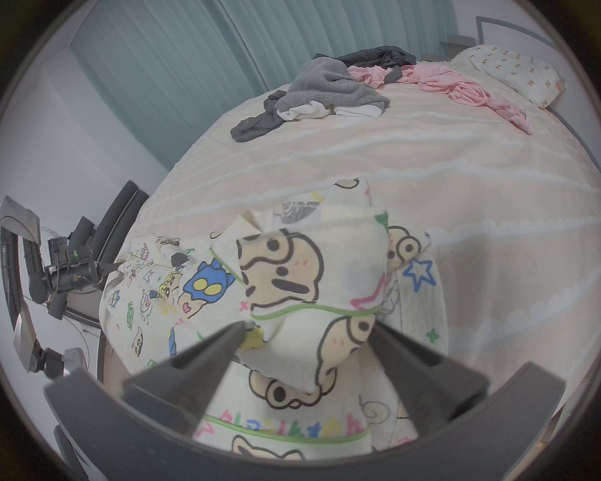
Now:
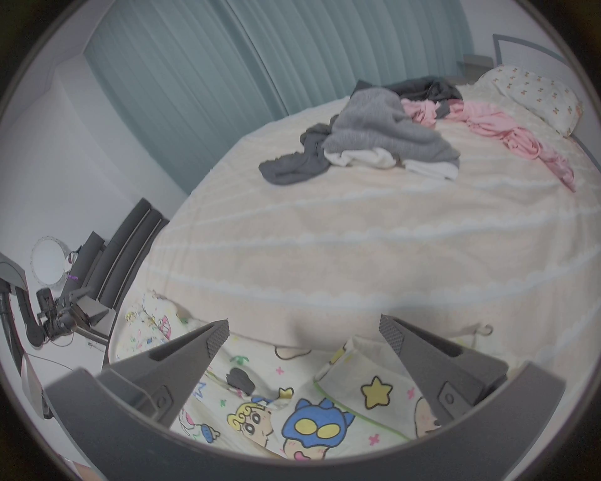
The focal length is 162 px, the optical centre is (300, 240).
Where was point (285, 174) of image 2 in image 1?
[246, 131]
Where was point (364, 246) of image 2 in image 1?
[288, 163]
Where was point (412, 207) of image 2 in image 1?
[331, 136]
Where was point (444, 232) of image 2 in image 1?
[351, 146]
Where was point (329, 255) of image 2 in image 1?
[263, 173]
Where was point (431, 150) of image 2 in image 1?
[354, 96]
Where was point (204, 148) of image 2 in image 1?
[188, 127]
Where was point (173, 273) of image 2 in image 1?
[157, 220]
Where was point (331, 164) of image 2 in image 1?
[283, 121]
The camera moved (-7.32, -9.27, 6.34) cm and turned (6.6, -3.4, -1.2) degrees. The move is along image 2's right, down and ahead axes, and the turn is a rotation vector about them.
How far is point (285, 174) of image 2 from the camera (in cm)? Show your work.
In image 1: (246, 131)
Lens distortion: too large to triangulate
Depth ≈ 30.4 cm
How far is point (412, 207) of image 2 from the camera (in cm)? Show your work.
In image 1: (331, 136)
Lens distortion: too large to triangulate
Depth ≈ 17.4 cm
